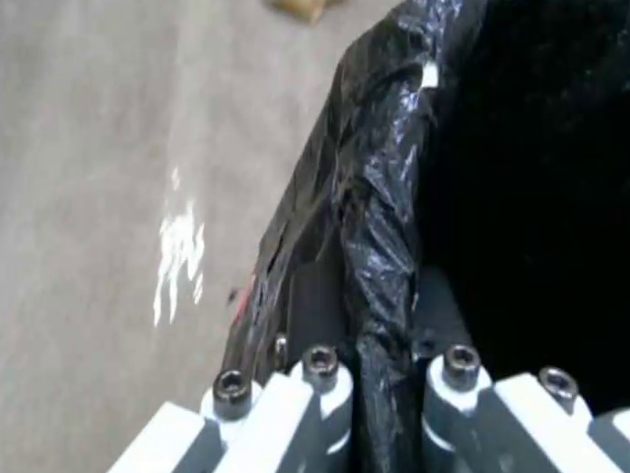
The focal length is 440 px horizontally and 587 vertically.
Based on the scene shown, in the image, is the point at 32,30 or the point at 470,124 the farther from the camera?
the point at 32,30

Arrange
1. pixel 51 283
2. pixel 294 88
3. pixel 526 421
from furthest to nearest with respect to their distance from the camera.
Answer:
pixel 294 88 > pixel 51 283 > pixel 526 421

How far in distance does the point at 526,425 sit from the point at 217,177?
490 mm

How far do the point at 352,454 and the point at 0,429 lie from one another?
37.0 centimetres

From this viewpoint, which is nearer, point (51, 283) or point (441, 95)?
point (441, 95)

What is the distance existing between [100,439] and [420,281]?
1.151 ft

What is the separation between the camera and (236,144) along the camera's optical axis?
55.9 centimetres

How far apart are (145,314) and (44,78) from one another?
9.64 inches

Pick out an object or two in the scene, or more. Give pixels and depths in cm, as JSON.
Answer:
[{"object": "crinkled black bag", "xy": [521, 159], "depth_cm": 19.6}]

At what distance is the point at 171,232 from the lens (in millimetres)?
476

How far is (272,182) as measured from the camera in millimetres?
553

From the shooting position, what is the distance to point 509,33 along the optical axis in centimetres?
15.2

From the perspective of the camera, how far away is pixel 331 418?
0.080 m

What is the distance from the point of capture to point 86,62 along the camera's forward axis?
0.531m

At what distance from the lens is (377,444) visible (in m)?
0.082

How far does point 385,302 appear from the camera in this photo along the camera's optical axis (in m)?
0.091

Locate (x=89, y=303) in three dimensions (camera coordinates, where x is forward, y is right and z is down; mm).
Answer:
(415, -211, 47)

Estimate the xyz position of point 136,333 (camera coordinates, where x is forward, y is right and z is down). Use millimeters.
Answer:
(417, -168, 69)
